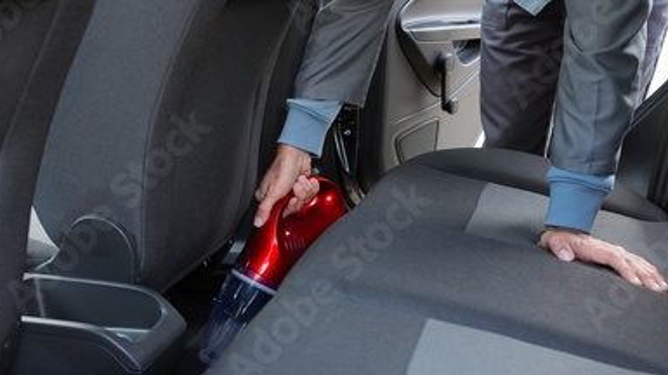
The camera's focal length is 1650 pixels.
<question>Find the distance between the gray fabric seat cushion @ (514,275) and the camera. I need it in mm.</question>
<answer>1886 mm</answer>
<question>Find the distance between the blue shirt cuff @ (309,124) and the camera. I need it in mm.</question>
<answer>2264 mm</answer>
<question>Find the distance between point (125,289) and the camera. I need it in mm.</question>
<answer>1969 mm</answer>
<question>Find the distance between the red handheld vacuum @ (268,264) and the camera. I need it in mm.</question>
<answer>2165 mm</answer>
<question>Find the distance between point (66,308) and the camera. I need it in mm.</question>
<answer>1982 mm</answer>
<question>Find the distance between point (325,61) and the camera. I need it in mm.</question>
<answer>2266 mm</answer>
